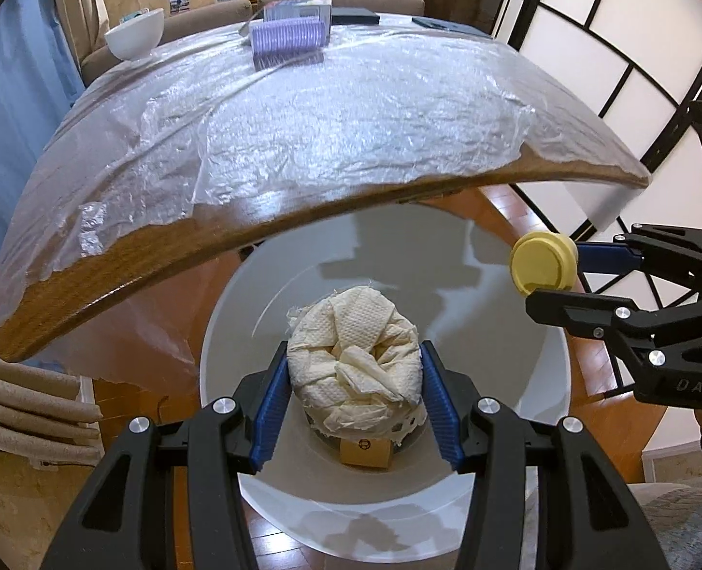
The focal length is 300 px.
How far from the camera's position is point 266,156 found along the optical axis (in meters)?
0.142

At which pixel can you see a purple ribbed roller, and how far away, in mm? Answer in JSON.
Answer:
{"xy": [287, 36], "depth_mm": 200}

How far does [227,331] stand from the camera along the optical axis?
0.621ft

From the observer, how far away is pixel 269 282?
21.3 centimetres

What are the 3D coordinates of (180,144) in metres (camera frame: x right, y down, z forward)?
(-0.104, -0.085, 0.145)

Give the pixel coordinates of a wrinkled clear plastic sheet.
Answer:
(357,124)

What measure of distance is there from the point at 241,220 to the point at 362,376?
0.082m

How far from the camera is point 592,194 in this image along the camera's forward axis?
338mm

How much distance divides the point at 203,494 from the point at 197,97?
0.244 metres

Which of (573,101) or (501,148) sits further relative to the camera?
(573,101)

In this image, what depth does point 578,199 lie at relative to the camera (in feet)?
1.169

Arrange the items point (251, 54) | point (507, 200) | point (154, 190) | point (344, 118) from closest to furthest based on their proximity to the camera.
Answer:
point (154, 190) → point (344, 118) → point (251, 54) → point (507, 200)

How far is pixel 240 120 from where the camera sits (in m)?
0.158

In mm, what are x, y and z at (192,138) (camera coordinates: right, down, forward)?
(-98, -89, 147)

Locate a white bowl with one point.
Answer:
(134, 34)

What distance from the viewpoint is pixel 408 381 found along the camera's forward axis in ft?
0.324

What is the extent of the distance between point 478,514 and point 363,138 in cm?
17.3

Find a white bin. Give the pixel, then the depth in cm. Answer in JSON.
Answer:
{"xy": [222, 350], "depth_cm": 18.2}

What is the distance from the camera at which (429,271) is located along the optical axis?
243 millimetres

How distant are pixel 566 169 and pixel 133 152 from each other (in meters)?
0.309

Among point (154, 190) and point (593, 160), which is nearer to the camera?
point (154, 190)
